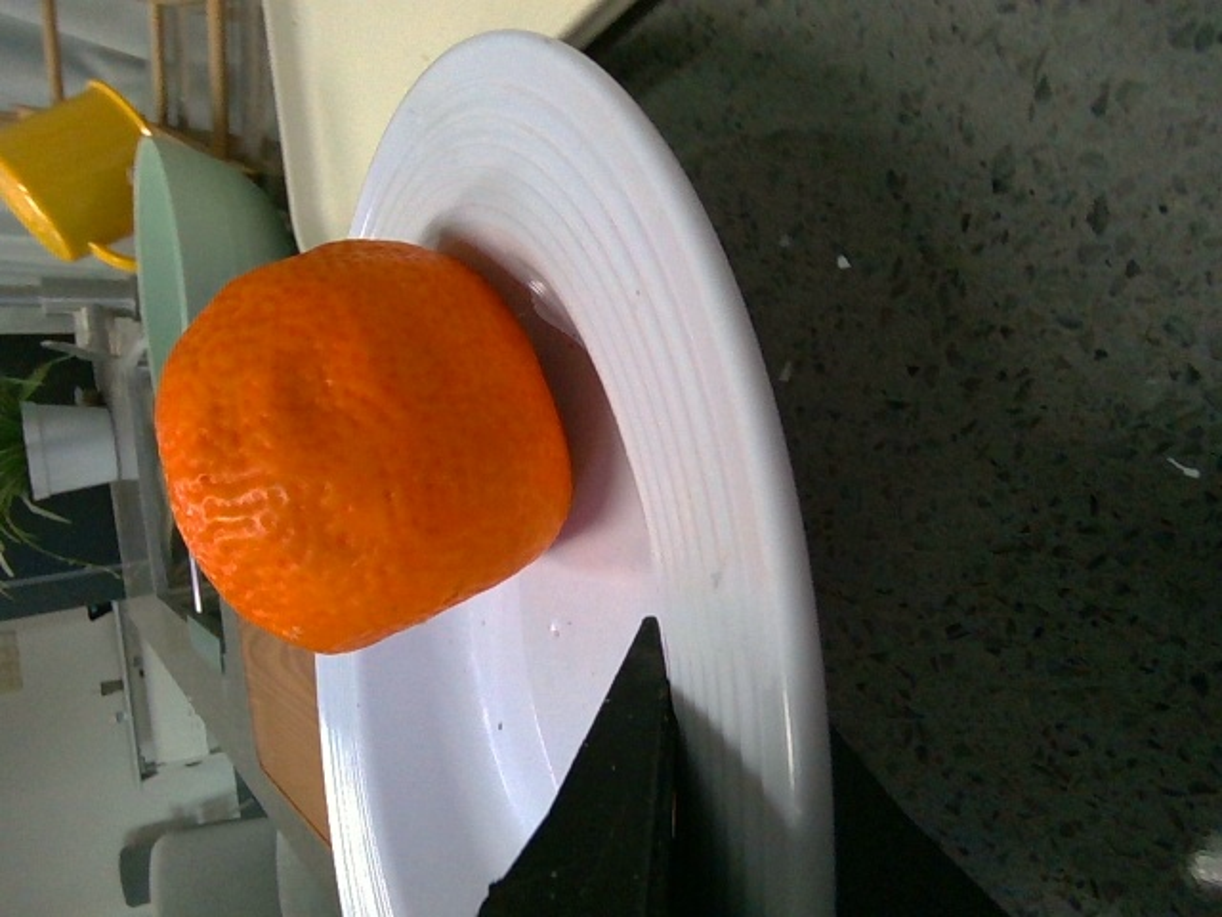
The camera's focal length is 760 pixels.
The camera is 4 inches above the counter.
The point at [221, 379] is 3 inches above the counter.
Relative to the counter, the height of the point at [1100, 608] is 0 inches.
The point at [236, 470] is 3 inches above the counter.
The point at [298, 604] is 3 inches above the counter.
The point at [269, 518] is 3 inches above the counter.
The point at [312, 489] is 3 inches above the counter.
